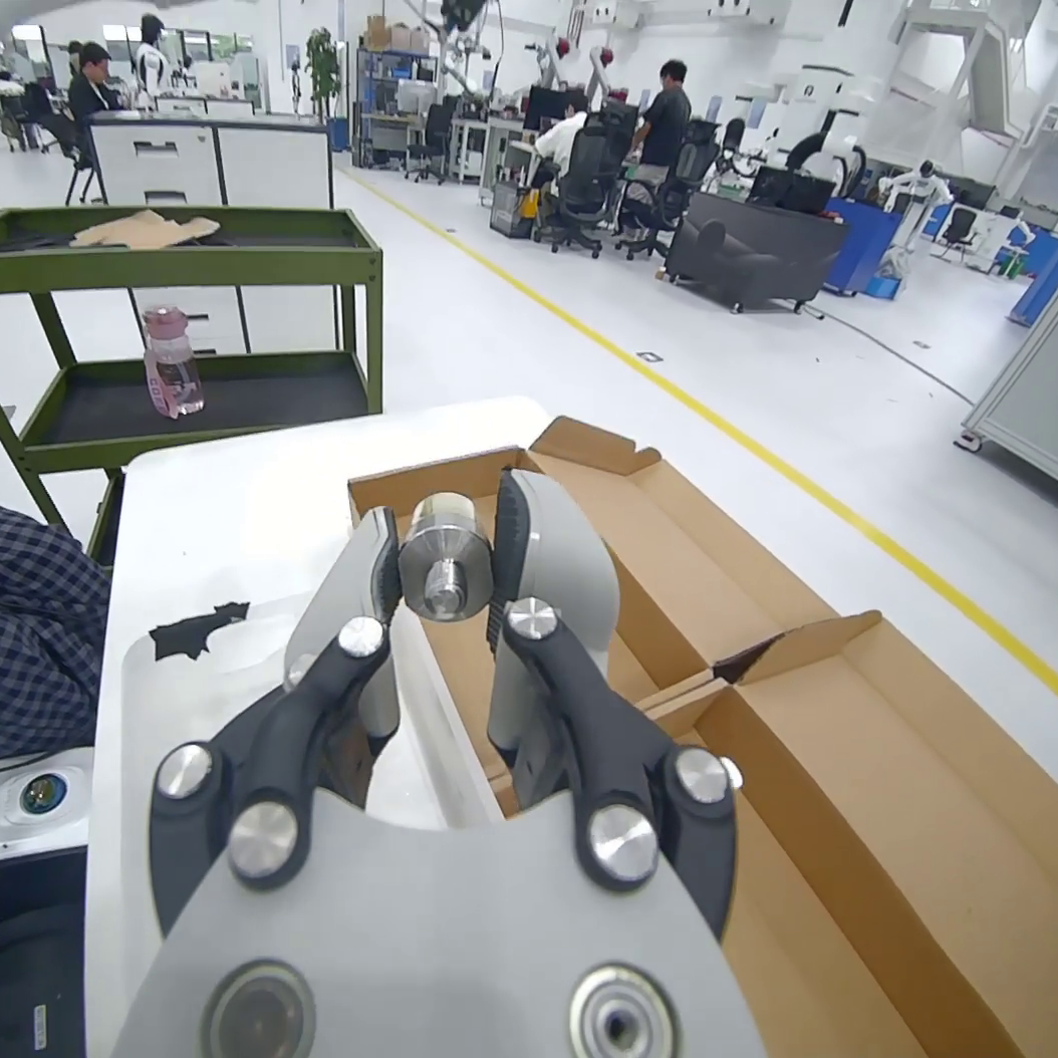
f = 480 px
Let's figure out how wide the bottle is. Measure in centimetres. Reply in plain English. I'd put it at 9.1 centimetres.
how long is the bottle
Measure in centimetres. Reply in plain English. Probably 21.5 centimetres.
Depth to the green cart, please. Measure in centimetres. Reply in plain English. The camera is 94.3 centimetres from the green cart.
